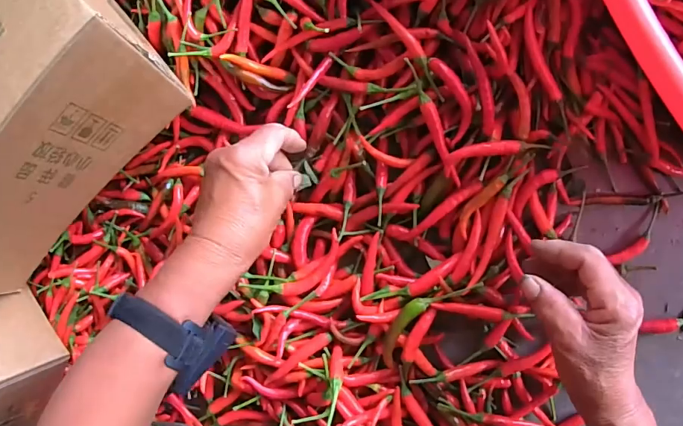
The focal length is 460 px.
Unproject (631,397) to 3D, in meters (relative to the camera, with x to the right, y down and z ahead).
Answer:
(0.203, 0.117, 0.253)

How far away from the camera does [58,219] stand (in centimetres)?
38.5

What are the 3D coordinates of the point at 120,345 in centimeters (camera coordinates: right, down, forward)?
(-14.3, 7.9, 26.2)

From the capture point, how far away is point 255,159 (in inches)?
13.11

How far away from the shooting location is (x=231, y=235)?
1.051ft

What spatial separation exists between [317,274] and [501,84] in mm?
234

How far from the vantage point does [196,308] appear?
0.994ft

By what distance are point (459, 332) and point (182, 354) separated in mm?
252

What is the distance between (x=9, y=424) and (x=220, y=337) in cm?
27.2

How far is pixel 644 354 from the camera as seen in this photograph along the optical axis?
361 millimetres

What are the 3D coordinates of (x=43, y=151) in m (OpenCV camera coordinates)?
(-0.223, -0.059, 0.294)

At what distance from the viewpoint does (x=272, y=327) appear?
0.404 m

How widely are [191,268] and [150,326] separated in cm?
4.9

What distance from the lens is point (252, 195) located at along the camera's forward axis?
329 millimetres

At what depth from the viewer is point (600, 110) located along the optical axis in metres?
0.347

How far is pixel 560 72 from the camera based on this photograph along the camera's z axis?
0.355 meters
